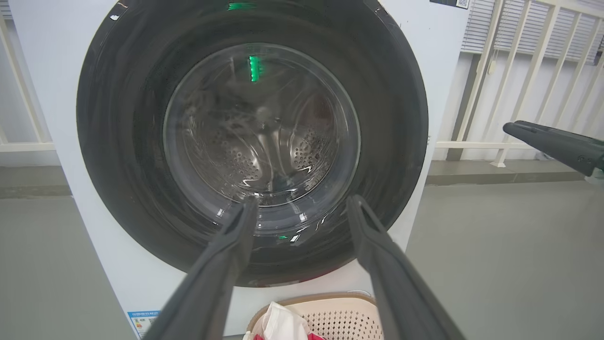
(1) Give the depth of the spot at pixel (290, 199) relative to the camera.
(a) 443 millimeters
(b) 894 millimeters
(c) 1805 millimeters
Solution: (a)
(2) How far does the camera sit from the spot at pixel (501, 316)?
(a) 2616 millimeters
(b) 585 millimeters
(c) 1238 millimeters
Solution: (b)
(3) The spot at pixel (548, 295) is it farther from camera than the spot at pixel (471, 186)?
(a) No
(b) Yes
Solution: (a)
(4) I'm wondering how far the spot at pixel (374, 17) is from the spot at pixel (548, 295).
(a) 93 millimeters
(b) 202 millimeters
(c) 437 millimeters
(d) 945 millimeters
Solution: (d)
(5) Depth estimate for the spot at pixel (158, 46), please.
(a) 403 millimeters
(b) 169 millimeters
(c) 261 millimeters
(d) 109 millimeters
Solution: (c)
